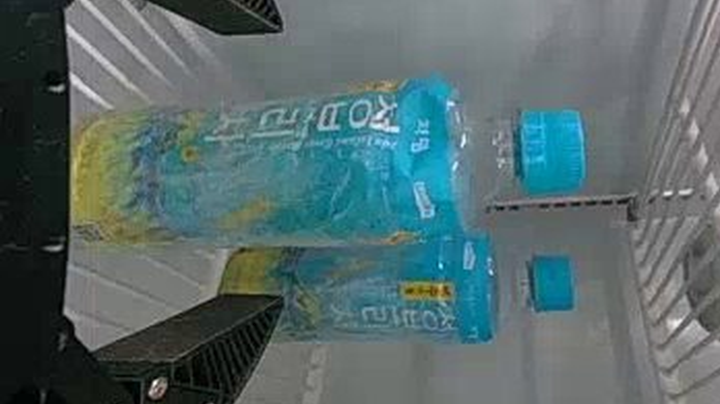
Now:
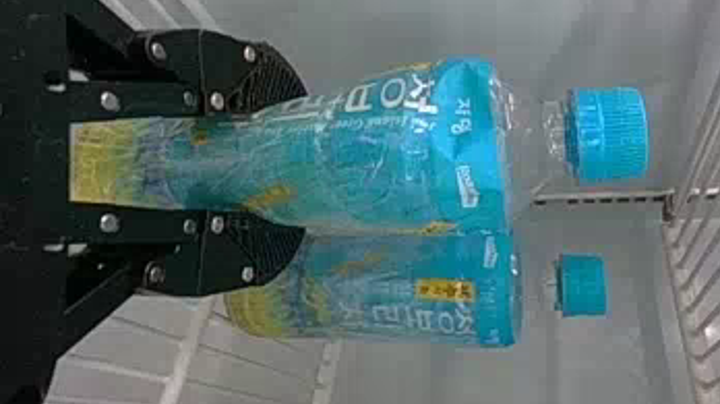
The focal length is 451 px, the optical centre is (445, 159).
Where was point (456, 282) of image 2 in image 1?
[437, 283]
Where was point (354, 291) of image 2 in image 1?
[345, 295]
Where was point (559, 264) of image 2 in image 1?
[532, 264]
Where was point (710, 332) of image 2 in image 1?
[670, 323]
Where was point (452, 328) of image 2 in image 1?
[435, 325]
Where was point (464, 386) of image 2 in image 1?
[446, 382]
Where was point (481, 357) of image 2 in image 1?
[463, 351]
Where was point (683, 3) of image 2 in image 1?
[636, 27]
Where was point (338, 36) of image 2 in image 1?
[323, 57]
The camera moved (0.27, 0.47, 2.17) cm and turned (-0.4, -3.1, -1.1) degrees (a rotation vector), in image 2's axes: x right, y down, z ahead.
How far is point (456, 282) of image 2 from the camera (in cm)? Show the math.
Same point in image 1: (437, 283)
Lens distortion: small
Corrected for the turn = (437, 283) rotated by (0.4, 3.1, 1.1) degrees = (459, 280)
Shift in x = 459 − 456 = 3 px, too small to triangulate
Estimated depth ≈ 21.7 cm
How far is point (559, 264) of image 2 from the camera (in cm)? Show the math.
Same point in image 1: (532, 264)
Lens distortion: small
Corrected for the turn = (532, 264) rotated by (0.4, 3.1, 1.1) degrees = (555, 264)
Shift in x = 555 − 559 = -4 px, too small to triangulate
Estimated depth ≈ 23.2 cm
